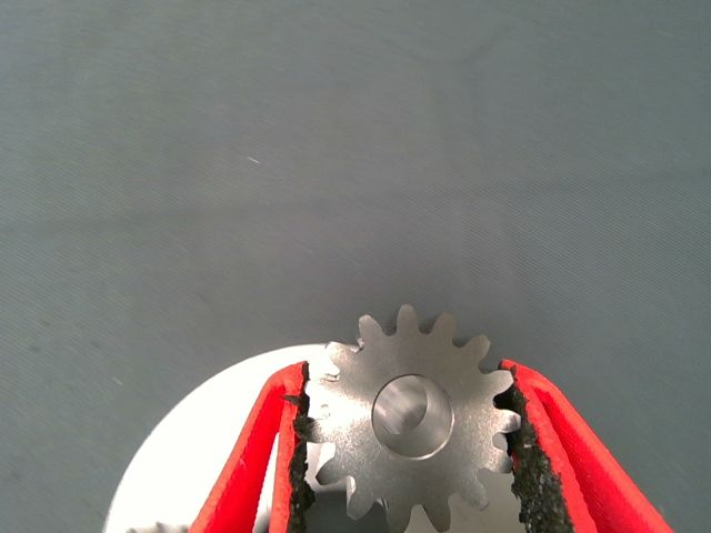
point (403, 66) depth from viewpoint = 0.17 m
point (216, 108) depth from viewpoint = 0.16 m
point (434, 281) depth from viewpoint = 0.16 m
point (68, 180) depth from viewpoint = 0.15 m
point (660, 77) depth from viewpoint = 0.18 m
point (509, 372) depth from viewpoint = 0.09 m
